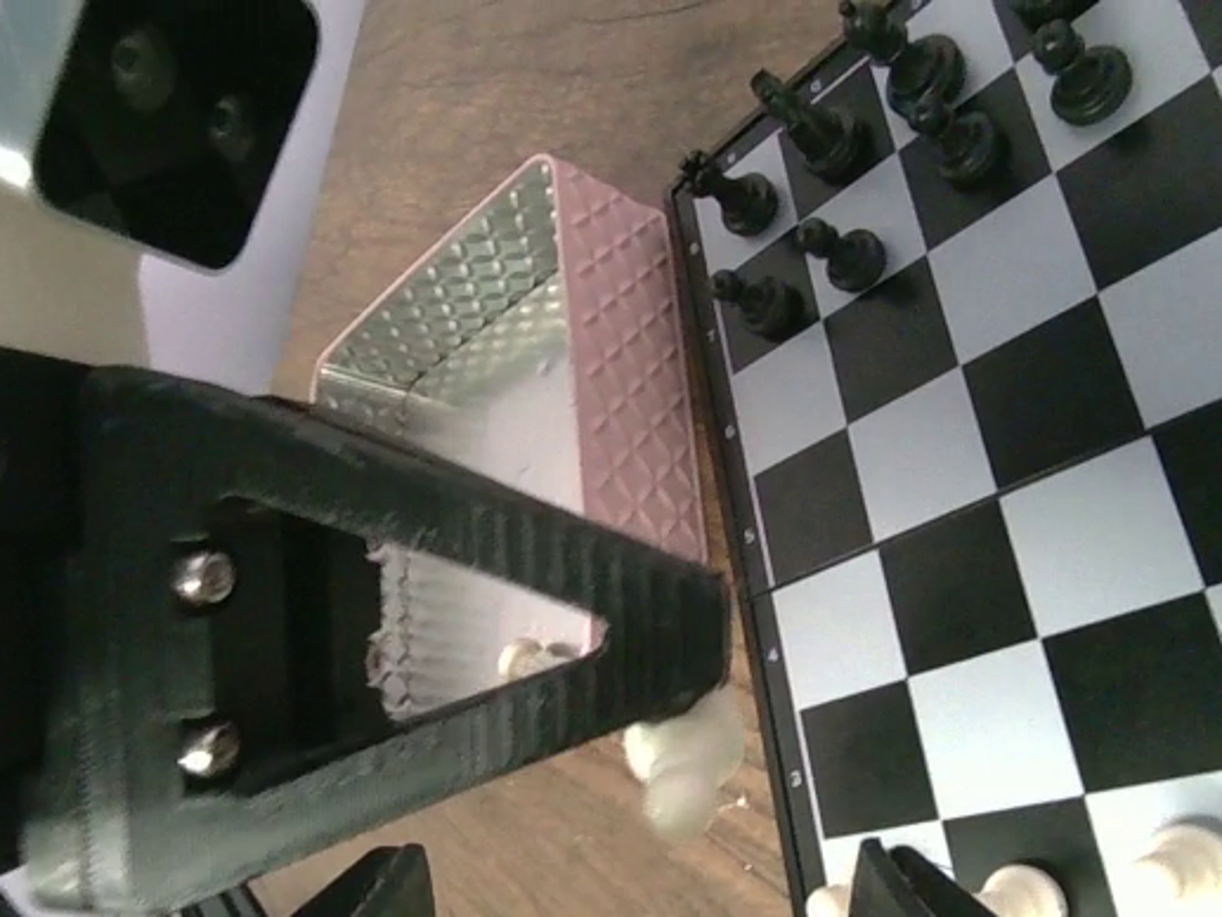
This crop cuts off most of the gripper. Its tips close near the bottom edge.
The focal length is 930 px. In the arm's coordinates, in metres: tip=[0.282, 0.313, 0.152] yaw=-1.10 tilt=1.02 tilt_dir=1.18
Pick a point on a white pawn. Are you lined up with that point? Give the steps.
White pawn: at (1017, 892)
Going straight down, the gripper lands at: (1104, 863)
Offset right in the image ≈ -0.015 m
Offset up in the image ≈ -0.006 m
Image right, in the arm's axes = (cos(yaw), sin(yaw)) = (cos(-1.10), sin(-1.10)) = (0.454, -0.891)
Image up, in the arm's axes = (-sin(yaw), cos(yaw)) = (0.891, 0.454)
Move = offset right × image right + offset up × image up = -0.015 × (0.454, -0.891) + (-0.006) × (0.891, 0.454) = (-0.012, 0.011) m
Goal = tip + move = (0.282, 0.313) + (-0.012, 0.011) = (0.270, 0.324) m
Length of the move = √((-0.012)² + 0.011²) = 0.016 m
Lined up (within 0.02 m)? 0.016 < 0.02, so yes
